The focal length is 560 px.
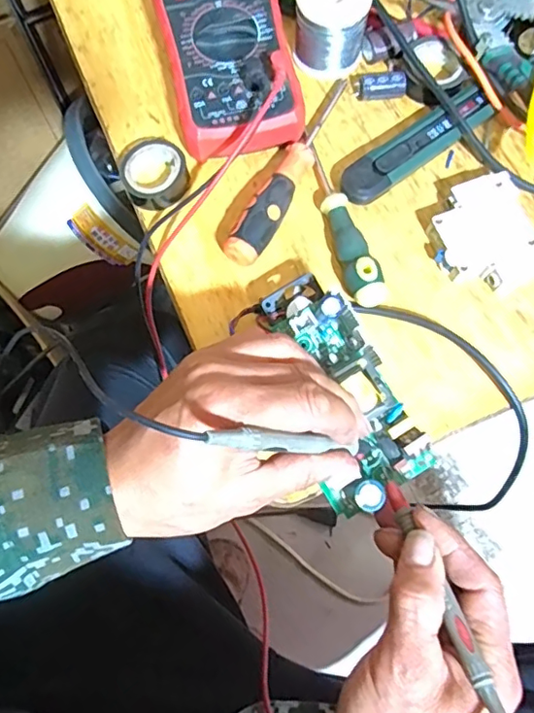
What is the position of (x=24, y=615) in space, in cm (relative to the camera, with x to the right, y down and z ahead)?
(-18.4, 19.6, 42.2)

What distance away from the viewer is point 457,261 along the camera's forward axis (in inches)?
14.58

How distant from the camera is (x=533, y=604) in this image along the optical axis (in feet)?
2.702

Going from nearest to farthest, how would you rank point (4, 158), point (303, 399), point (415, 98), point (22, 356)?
point (303, 399) < point (415, 98) < point (22, 356) < point (4, 158)

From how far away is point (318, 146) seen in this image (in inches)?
16.29

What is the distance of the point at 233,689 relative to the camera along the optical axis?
1.308ft

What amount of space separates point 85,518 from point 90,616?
0.694ft

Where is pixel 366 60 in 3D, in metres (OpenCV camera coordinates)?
(0.078, -0.231, 0.434)

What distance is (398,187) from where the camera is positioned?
1.319ft

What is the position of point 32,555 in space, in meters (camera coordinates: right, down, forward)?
(-0.113, 0.095, 0.267)

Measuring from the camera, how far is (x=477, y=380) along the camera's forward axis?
14.17 inches

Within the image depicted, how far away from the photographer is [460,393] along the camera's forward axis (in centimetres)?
35.9

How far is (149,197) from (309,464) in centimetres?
22.2

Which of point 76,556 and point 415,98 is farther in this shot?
point 415,98

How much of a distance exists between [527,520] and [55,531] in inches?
31.25

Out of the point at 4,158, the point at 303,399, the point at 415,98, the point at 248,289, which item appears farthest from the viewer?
the point at 4,158

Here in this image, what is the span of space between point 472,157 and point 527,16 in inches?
4.29

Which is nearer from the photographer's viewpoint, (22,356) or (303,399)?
(303,399)

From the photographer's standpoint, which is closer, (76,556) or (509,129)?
(76,556)

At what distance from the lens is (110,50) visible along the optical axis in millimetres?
445

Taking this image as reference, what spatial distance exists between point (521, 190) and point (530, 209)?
1.5cm

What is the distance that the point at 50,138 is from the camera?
0.808m

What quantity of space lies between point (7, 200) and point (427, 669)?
0.861 m
